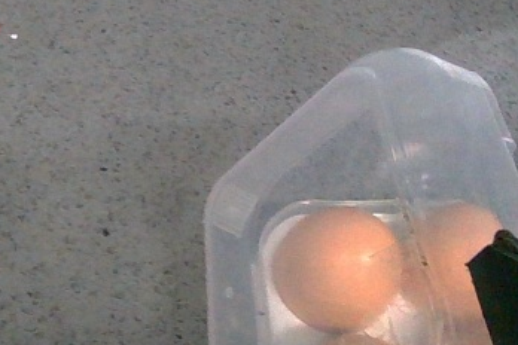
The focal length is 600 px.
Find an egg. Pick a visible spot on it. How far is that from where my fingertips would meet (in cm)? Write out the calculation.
Where the fingertips would meet: pixel (229, 253), depth ~ 10.2 cm
Egg: pixel (335, 263), depth ~ 19.1 cm
Forward = object depth - fingertip depth = 19.1 - 10.2 = 8.9 cm
Right of the fingertips ~ 4.2 cm
Down from the fingertips ~ 2.2 cm
Distance = sqrt(forward**2 + right**2 + down**2) = sqrt(8.9**2 + 4.2**2 + 2.2**2) = 10.1 cm
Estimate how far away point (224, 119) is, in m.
0.300
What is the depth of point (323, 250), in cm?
19.3
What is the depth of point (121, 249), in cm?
25.2
